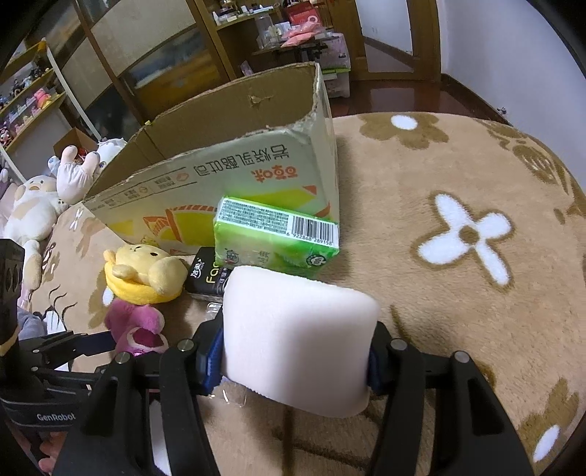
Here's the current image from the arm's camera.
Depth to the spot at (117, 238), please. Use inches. 11.5
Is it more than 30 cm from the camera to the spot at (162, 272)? no
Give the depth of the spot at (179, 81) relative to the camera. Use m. 0.976
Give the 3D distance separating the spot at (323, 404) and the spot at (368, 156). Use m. 0.229
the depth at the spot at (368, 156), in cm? 22.3
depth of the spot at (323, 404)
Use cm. 6.8
